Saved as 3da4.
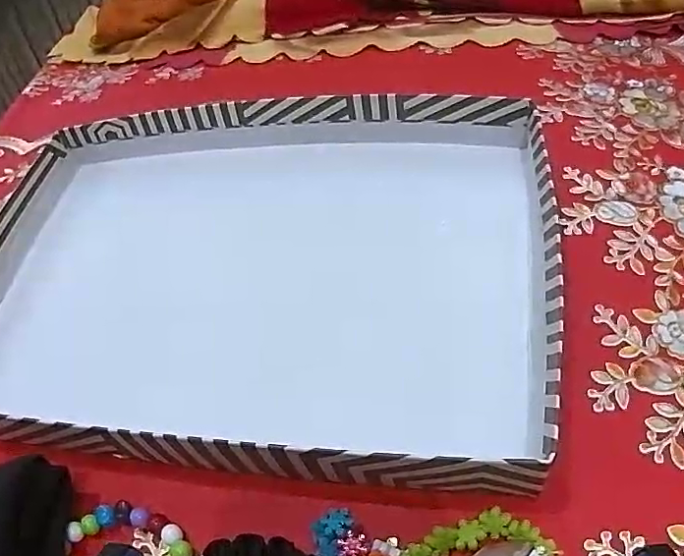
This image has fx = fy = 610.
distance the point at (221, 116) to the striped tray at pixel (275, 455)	24.5 cm
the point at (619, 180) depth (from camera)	33.6 cm
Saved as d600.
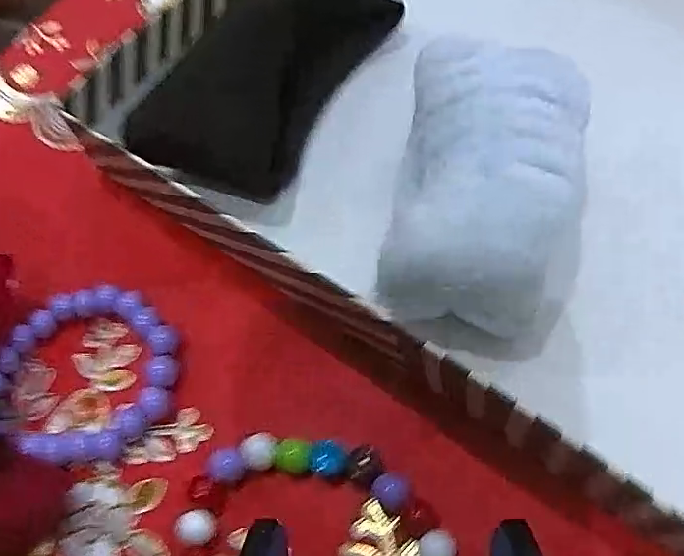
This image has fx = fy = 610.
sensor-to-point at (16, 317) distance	19.0 cm
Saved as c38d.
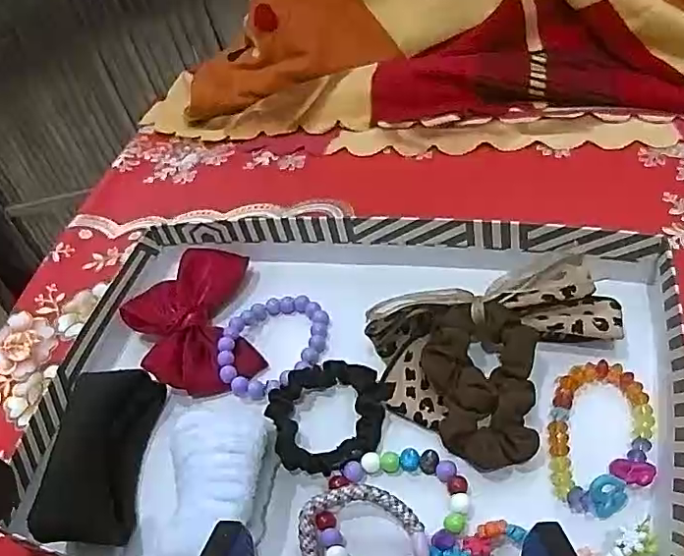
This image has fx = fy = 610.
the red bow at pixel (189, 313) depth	35.2 cm
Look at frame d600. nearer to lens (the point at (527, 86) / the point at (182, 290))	the point at (527, 86)
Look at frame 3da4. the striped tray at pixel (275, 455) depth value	21.7 cm
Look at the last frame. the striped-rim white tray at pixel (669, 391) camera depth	24.7 cm
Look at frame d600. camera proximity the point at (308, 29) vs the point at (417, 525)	the point at (417, 525)
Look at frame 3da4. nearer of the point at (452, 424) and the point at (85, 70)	the point at (452, 424)
